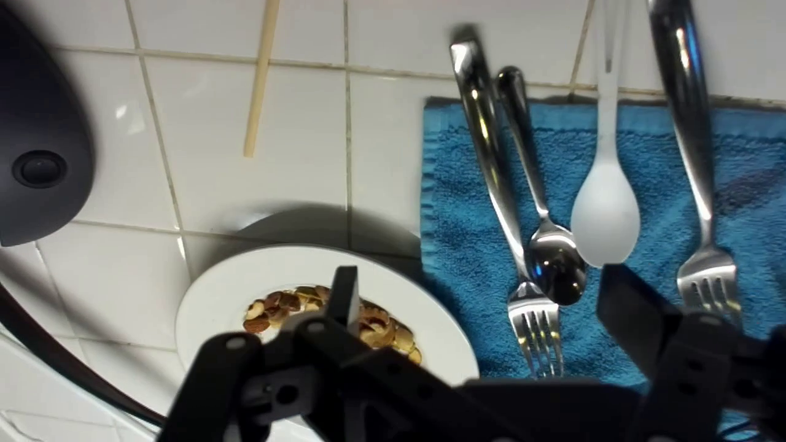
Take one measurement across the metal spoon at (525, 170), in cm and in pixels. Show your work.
Actual size: about 12.5 cm
Edge pixels: (496, 82), (570, 304)
Apparent size = sqrt((570 - 496)^2 + (304 - 82)^2) = 234 px
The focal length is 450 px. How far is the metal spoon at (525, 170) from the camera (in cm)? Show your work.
Depth = focal length * actual size / apparent size = 450 * 12.5 / 234 = 24.0 cm
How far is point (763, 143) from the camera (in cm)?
21.2
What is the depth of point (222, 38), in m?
0.225
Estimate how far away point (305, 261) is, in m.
0.261
